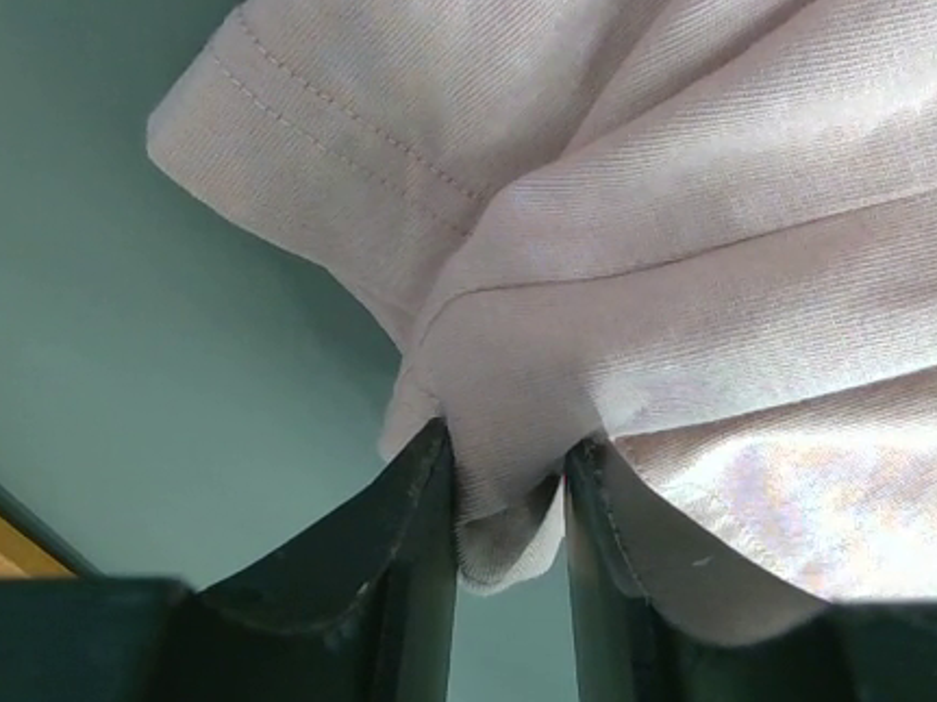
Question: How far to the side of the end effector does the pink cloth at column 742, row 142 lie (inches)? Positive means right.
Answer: 1.2

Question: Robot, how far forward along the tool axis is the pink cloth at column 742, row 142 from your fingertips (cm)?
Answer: 1.4

